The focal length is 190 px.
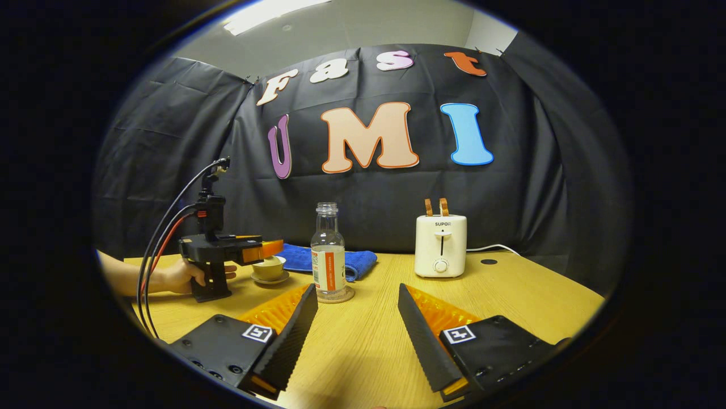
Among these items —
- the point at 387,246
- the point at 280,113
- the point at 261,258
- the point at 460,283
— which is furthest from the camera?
the point at 280,113

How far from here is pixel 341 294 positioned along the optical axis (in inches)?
11.82

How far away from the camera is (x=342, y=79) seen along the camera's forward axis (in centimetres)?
63.7

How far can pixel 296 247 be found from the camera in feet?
1.969

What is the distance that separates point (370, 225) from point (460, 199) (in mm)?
332

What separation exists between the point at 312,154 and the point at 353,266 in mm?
513

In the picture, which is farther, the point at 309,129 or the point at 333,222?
the point at 309,129

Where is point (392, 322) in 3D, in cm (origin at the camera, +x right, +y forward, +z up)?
(4.1, 21.3, -18.9)

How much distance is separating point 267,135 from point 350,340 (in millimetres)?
967

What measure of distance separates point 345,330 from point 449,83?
92.4cm

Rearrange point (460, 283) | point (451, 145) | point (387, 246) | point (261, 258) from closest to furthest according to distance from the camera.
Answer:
point (261, 258), point (460, 283), point (451, 145), point (387, 246)

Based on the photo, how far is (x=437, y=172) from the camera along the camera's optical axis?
0.555 m

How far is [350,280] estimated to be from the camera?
0.384 meters

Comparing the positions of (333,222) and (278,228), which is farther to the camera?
(278,228)

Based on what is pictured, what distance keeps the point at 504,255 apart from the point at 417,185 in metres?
0.426

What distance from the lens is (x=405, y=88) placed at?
0.566m

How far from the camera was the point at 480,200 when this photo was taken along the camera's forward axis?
51.9 centimetres

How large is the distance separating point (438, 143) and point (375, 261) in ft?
1.585

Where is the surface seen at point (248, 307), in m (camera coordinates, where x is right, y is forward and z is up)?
(-0.200, 0.222, -0.194)

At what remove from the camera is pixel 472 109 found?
50.0 centimetres

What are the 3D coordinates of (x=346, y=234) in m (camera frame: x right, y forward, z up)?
(-0.066, 0.677, -0.110)

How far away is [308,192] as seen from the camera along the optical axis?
2.271 feet

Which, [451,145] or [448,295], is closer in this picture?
[448,295]
